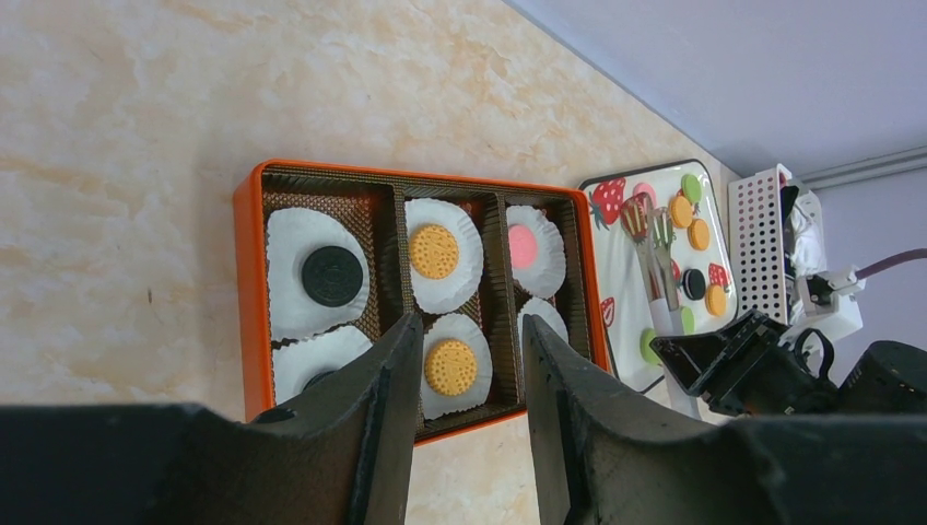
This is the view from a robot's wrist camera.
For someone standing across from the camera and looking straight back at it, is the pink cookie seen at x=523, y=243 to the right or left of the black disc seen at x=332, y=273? Left.
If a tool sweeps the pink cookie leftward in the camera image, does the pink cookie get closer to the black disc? Yes.
